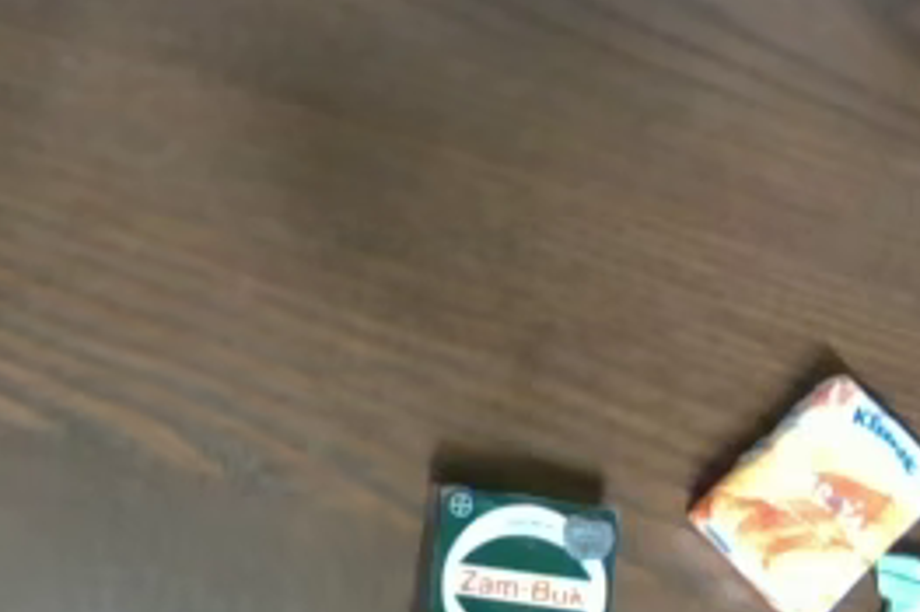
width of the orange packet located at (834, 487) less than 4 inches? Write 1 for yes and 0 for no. 1
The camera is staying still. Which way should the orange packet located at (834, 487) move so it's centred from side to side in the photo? left
